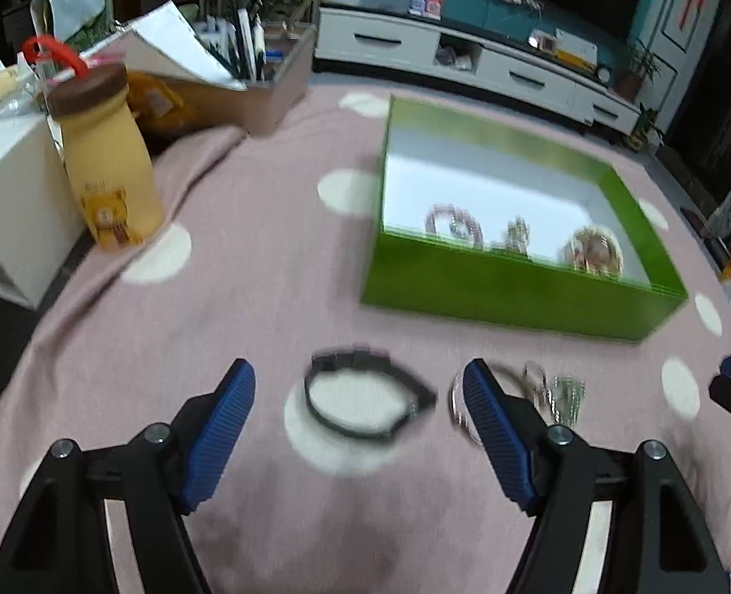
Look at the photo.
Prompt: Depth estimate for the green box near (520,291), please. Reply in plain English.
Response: Its depth is about 22 centimetres.

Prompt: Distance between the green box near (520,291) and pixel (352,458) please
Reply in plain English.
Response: My estimate is 15 centimetres.

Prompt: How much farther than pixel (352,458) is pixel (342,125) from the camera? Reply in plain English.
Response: Pixel (342,125) sits 21 centimetres further back.

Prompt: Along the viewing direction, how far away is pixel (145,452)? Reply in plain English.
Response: It's about 6 centimetres away.

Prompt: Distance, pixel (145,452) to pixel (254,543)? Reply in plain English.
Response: It comes to 12 centimetres.

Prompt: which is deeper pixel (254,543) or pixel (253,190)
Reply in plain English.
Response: Pixel (253,190) is farther.

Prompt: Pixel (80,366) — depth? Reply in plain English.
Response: Somewhere near 18 centimetres.

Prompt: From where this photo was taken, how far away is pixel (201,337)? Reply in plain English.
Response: Close to 21 centimetres.

